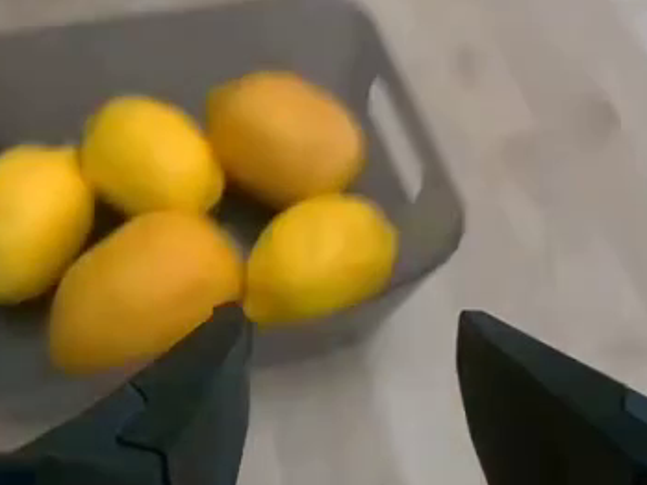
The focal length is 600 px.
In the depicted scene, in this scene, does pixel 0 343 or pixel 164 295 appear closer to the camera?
pixel 164 295

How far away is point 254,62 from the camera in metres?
0.269

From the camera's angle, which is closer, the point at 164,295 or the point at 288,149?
the point at 164,295

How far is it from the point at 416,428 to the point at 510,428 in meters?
0.174

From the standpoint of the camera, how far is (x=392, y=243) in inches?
9.73

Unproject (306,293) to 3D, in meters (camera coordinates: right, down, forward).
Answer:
(-0.006, 0.019, 0.224)

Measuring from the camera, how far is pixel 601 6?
0.397 metres

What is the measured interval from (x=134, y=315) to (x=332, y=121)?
11.5 cm

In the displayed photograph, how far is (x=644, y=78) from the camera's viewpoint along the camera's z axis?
367 millimetres

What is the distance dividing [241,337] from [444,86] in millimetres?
289

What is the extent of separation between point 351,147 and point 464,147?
0.319ft

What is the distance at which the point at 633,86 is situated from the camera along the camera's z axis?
363 millimetres

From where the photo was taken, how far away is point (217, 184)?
0.257 meters

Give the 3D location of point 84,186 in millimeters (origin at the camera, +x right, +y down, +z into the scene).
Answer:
(-100, -24, 247)

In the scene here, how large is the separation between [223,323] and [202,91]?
20.1 centimetres

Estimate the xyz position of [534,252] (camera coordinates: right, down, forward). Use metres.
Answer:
(0.105, 0.005, 0.300)

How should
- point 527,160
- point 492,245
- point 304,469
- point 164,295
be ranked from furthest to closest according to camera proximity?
1. point 527,160
2. point 492,245
3. point 304,469
4. point 164,295

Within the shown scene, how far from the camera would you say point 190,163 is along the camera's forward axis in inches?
9.68

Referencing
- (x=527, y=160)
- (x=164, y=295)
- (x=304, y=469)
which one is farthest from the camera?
(x=527, y=160)

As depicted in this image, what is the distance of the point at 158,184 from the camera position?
0.241 metres

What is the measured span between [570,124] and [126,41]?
244 mm

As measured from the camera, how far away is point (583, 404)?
0.236 ft
